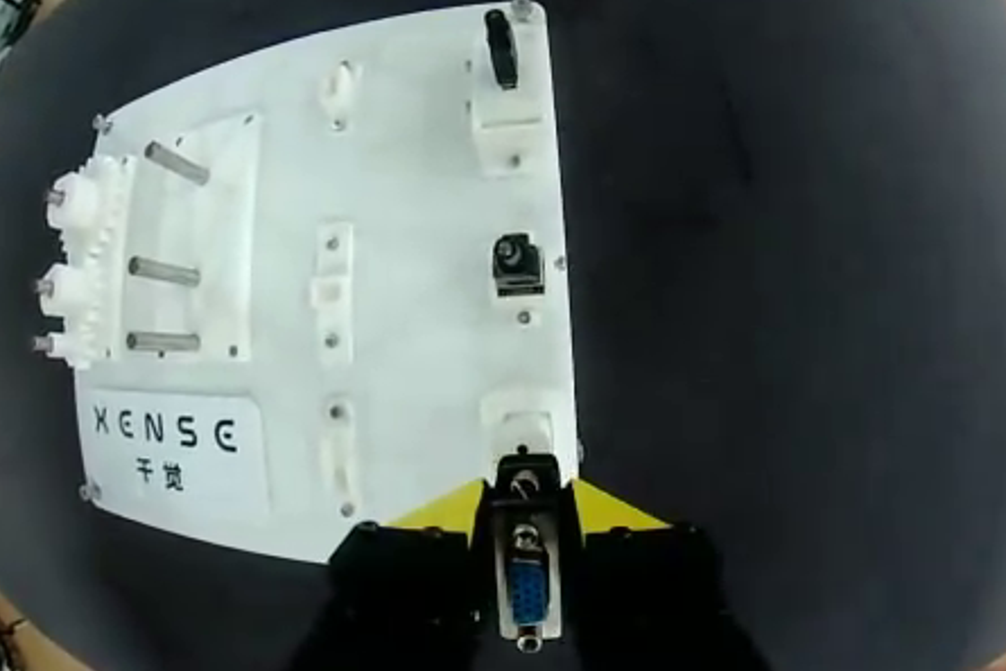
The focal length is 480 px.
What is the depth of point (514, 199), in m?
0.186
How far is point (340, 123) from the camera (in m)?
0.185
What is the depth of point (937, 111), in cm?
19.9
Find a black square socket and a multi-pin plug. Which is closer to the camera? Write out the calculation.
Black square socket: pixel (512, 260), depth ≈ 16.1 cm
Multi-pin plug: pixel (523, 590), depth ≈ 9.8 cm
Comparison: 9.8 < 16.1
Closer: multi-pin plug
